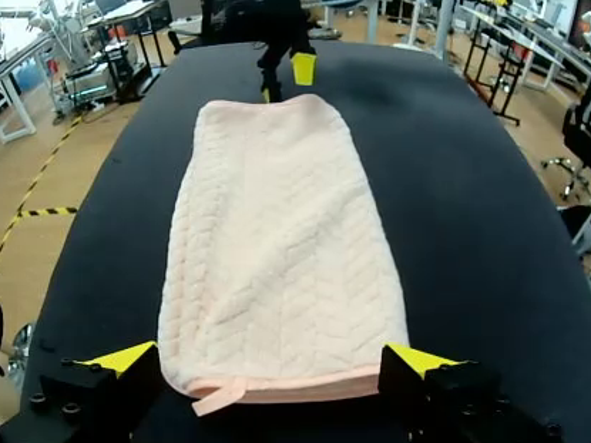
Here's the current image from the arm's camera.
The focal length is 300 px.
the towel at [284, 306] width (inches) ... 7.8
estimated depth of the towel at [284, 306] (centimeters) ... 22.6
